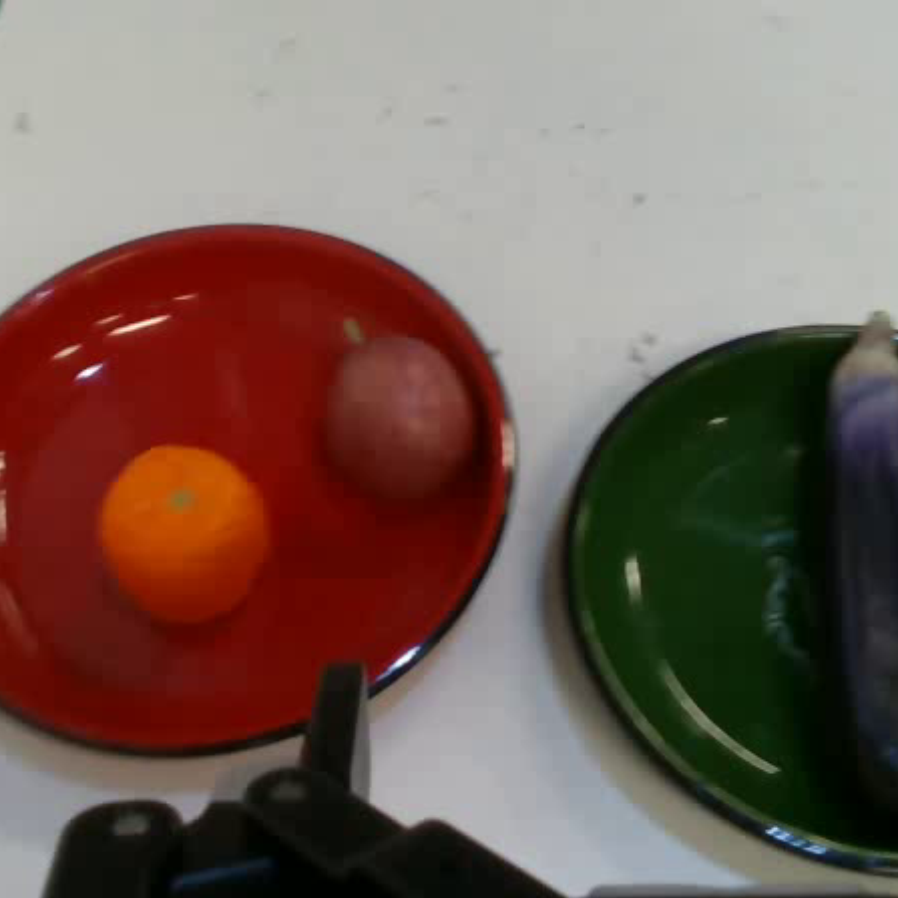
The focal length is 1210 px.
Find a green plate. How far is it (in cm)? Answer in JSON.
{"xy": [690, 581], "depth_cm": 46.8}
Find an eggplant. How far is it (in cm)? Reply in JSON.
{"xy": [874, 501], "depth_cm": 45.0}
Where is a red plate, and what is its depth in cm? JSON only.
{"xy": [25, 603], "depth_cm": 46.8}
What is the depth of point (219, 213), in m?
0.587
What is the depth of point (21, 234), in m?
0.586
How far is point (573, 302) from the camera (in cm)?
55.2
